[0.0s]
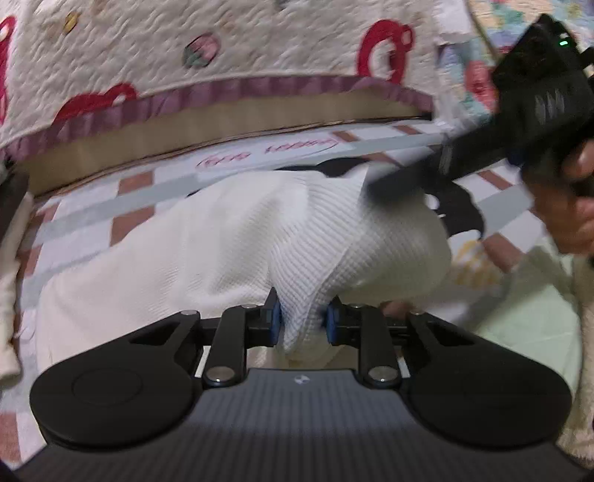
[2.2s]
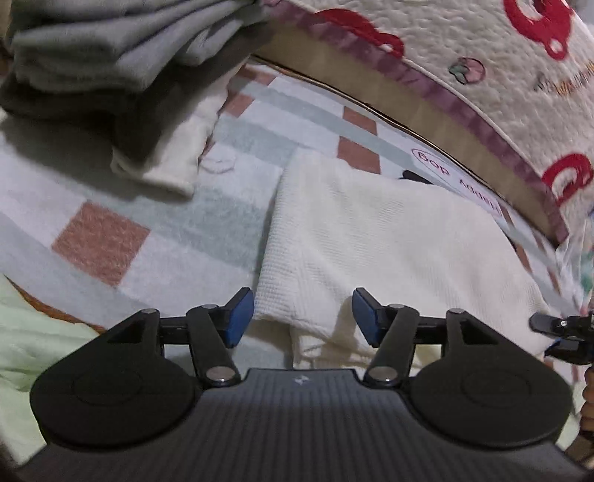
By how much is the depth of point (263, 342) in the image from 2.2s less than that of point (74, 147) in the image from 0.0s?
0.217 metres.
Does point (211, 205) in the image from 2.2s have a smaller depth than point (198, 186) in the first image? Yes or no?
Yes.
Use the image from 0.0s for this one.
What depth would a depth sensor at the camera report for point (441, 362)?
0.063 metres.
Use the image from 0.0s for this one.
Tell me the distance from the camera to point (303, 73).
0.530 metres.
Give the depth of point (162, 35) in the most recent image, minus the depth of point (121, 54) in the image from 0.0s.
-0.212 metres.
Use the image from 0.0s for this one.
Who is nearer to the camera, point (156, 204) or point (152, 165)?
Point (156, 204).
